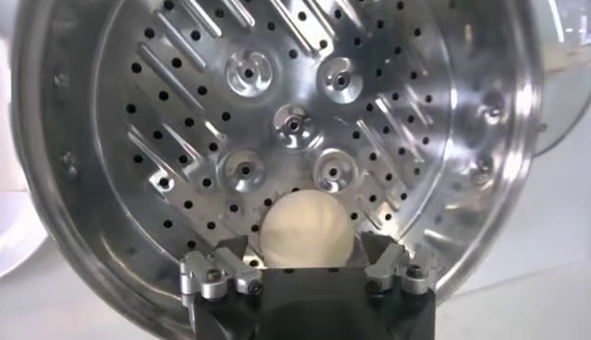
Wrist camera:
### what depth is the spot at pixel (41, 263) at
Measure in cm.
35.9

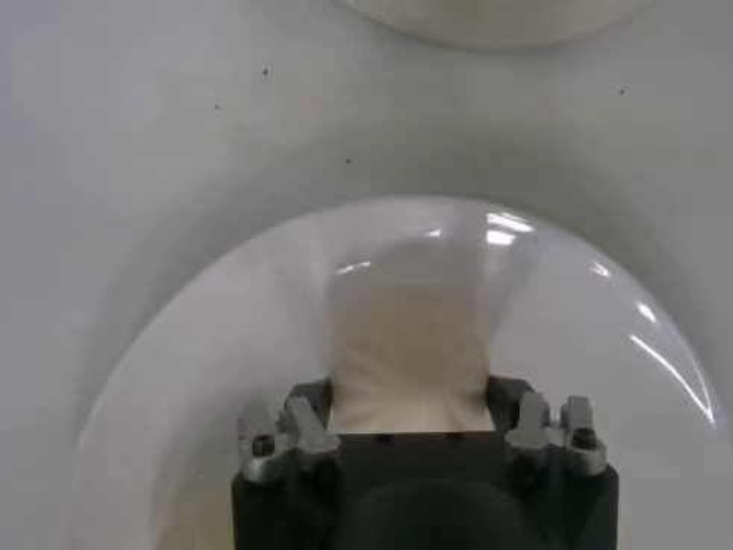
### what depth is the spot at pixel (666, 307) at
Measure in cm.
25.8

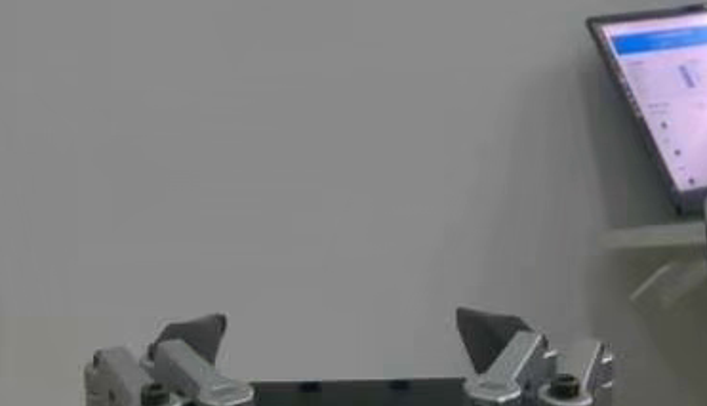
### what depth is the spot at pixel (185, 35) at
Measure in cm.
64.3

